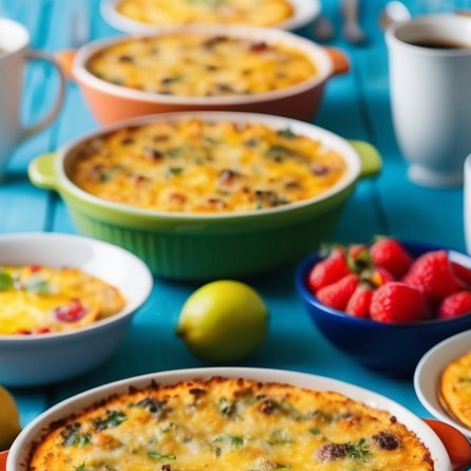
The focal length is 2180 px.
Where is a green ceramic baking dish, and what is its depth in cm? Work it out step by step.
Position in the image: (208, 231)
Endpoints: (36, 185), (377, 172)
Apparent span = √((377 - 36)² + (185 - 172)²) = 341 px
True span ≈ 25.1 cm
Depth = focal length · true span / apparent span = 2180 · 25.1 / 341 = 160.5 cm
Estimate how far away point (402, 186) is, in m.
1.829
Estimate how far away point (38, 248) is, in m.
1.577
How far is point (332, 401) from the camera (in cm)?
133.7
